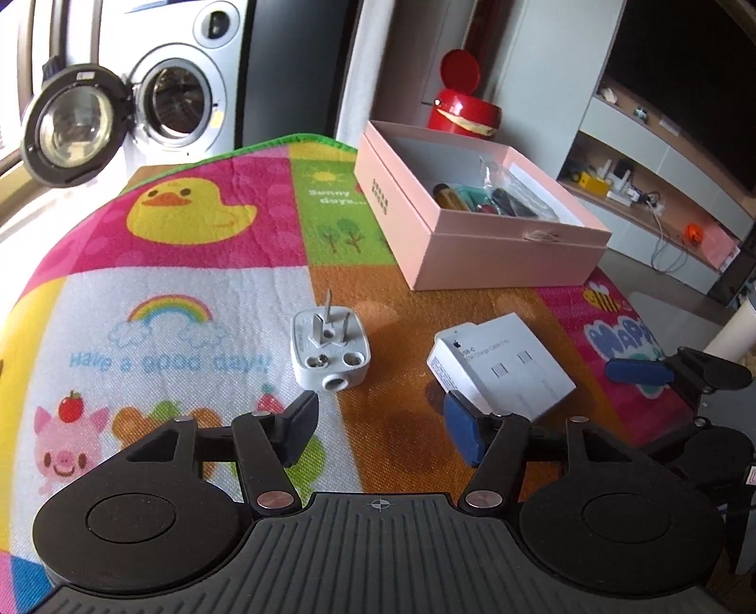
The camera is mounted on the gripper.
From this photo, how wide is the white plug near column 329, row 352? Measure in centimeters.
about 4.1 centimeters
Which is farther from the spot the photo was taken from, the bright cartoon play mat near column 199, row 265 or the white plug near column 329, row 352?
the bright cartoon play mat
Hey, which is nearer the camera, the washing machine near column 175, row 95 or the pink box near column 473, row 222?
the pink box
